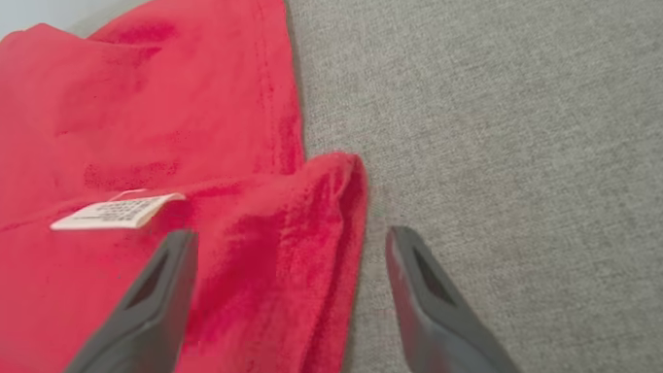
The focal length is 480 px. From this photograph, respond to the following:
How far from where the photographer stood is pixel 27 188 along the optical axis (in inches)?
8.98

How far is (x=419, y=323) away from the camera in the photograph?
0.085 metres

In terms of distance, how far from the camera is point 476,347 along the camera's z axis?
75 mm

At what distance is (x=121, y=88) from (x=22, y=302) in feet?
0.392

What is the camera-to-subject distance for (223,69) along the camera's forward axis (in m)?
0.226

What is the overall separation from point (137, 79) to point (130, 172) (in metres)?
0.068

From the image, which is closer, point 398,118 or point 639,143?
point 639,143

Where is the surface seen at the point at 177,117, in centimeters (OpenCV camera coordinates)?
(-7.1, -3.2, 22.0)

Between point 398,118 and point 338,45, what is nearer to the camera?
point 398,118

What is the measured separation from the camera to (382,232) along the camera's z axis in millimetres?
146

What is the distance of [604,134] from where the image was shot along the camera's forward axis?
0.137m

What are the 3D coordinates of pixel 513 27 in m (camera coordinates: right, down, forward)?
(0.063, -0.055, 0.172)

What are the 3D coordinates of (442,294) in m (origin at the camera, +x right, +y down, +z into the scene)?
(0.021, 0.021, 0.090)

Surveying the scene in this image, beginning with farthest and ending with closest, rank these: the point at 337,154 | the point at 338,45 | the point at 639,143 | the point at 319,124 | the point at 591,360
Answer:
the point at 338,45
the point at 319,124
the point at 337,154
the point at 639,143
the point at 591,360

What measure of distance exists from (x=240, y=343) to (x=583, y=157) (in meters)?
0.112

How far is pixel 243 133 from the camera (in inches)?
7.62

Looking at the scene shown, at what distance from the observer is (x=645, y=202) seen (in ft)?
0.400

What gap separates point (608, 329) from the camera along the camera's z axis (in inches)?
4.29

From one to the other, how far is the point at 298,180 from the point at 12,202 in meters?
0.165

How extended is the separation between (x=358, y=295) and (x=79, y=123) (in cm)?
17.4

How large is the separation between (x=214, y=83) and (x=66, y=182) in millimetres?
82

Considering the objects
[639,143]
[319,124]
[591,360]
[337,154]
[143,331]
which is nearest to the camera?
[143,331]

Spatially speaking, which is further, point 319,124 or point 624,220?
point 319,124
